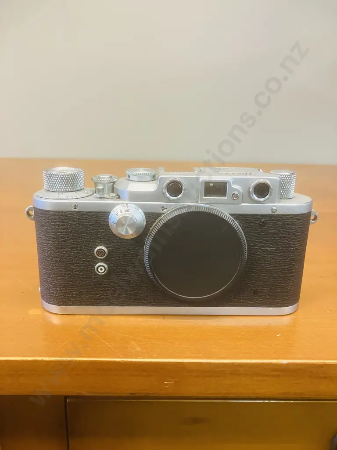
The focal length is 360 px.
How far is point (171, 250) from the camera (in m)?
0.159
